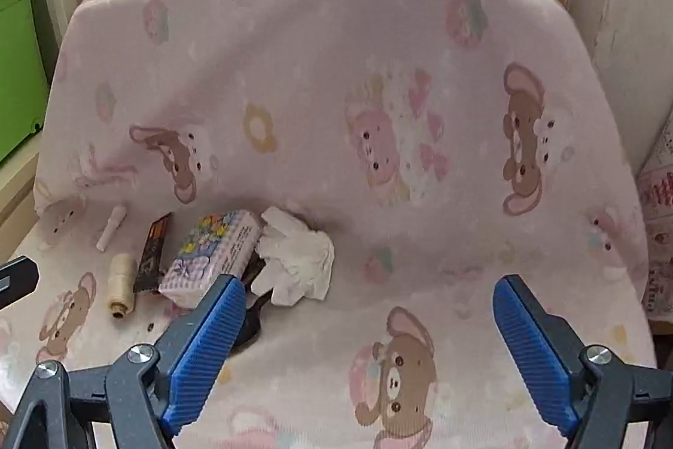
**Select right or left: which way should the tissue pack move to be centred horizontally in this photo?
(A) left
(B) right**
B

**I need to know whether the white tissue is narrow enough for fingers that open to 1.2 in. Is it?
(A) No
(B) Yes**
A

